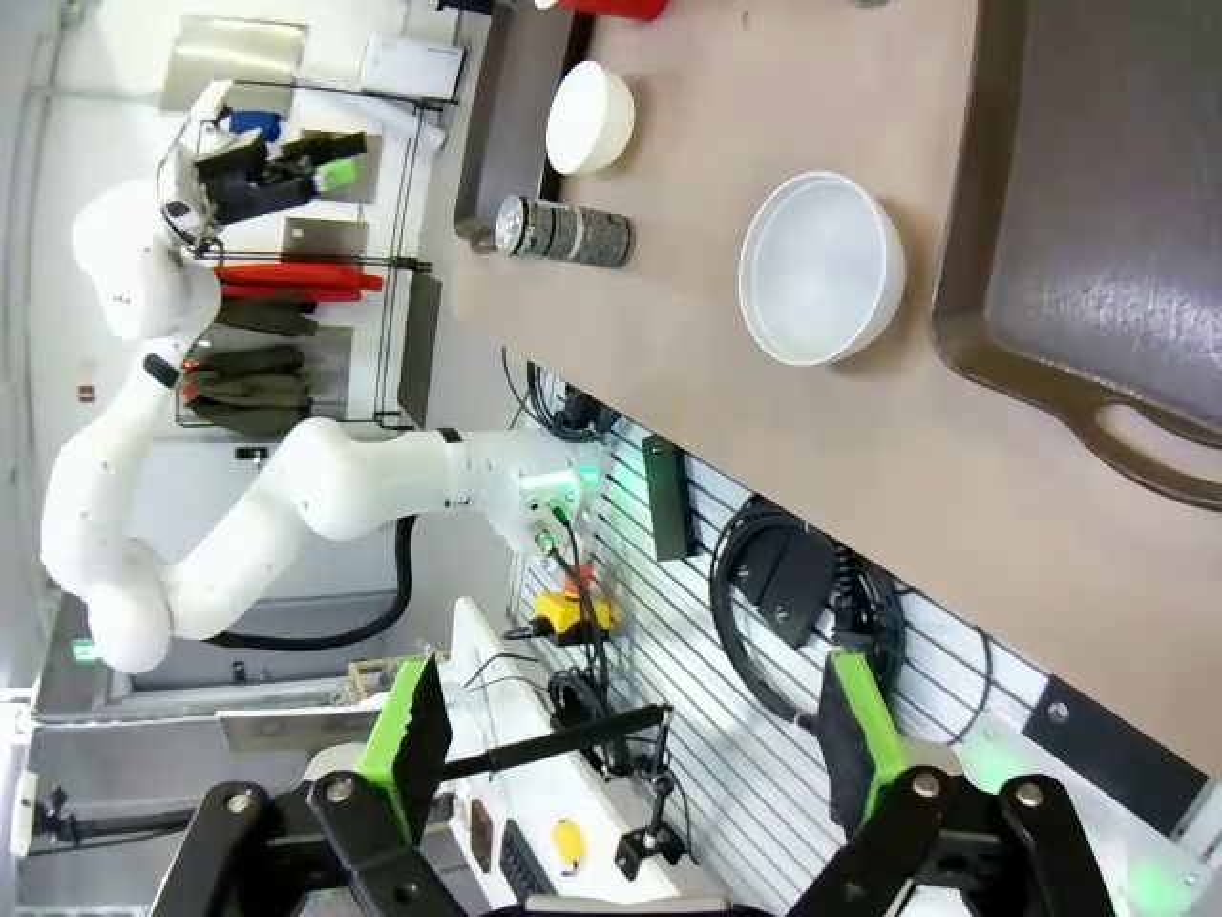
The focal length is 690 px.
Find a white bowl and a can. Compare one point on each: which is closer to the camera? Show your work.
White bowl: at (821, 266), depth ≈ 42.1 cm
Can: at (548, 230), depth ≈ 57.0 cm
Compare the depths: 42.1 < 57.0
Closer: white bowl
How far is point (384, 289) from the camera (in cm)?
384.3
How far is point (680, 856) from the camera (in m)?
0.770
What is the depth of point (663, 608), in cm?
82.9
